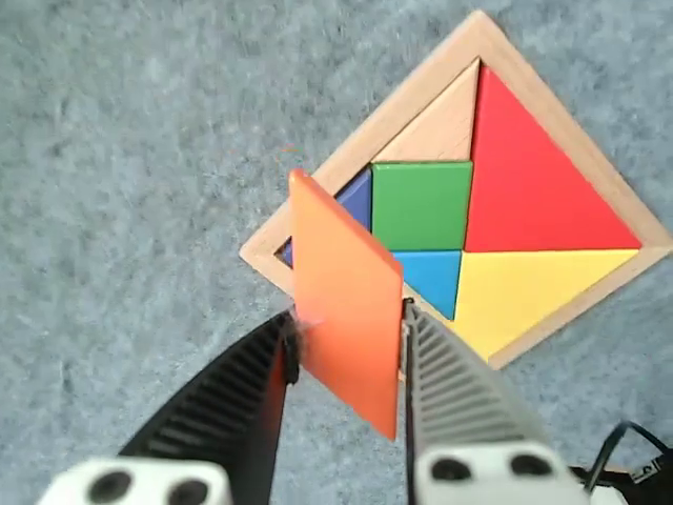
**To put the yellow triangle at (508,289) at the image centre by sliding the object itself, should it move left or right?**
Left

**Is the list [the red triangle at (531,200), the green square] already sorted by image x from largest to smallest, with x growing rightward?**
Yes

